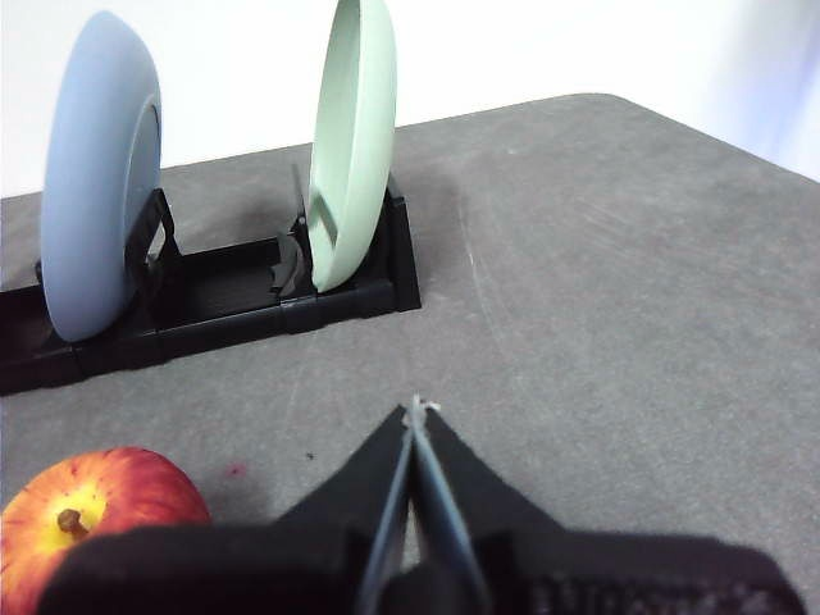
how far do I still have to push forward to be even with the plate @ x=104, y=150
Write numbers in words.
Answer: Eighteen centimetres.
how far do I still have to push forward to be even with the apple @ x=118, y=490
Write numbers in words.
Answer: Five centimetres.
Operator question: is the apple @ x=118, y=490 on the right of the gripper? Write 1 for yes and 0 for no.
Answer: 0
For alignment with the plate @ x=104, y=150, is a left correction of the hand required? Write 1 for yes and 0 for no.
Answer: 1
For pointing straight at the apple @ x=118, y=490, is the needed shift up or down in the camera frame?
Answer: Down.
